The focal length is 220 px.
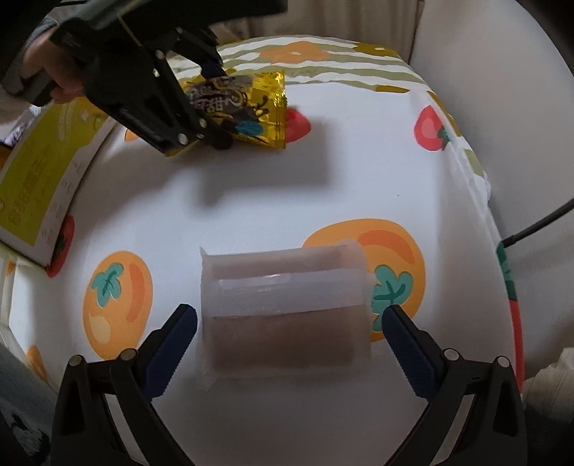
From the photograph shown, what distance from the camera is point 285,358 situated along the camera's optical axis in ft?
0.34

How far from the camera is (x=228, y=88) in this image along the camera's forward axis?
0.455 ft

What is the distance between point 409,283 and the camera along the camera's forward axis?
0.12 m

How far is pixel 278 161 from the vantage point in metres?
0.16

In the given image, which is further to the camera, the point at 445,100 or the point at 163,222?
the point at 445,100

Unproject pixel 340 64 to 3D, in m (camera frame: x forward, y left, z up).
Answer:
(0.522, -0.174, 0.585)

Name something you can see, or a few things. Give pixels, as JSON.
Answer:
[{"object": "yellow-green box", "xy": [40, 172]}, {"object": "black cable", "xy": [539, 224]}]

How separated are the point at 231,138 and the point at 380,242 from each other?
141 millimetres

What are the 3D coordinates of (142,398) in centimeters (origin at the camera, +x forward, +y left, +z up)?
(4.1, 4.2, -4.5)

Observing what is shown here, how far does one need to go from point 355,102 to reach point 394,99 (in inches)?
2.01

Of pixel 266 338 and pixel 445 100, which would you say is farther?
pixel 445 100

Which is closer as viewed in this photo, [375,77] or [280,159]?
[280,159]

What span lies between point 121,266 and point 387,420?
21.0 centimetres

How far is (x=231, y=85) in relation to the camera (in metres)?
0.14

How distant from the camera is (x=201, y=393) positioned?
101 millimetres

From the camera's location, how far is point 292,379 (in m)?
0.10

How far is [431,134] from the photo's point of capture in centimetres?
14.8

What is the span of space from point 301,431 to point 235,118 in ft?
0.71
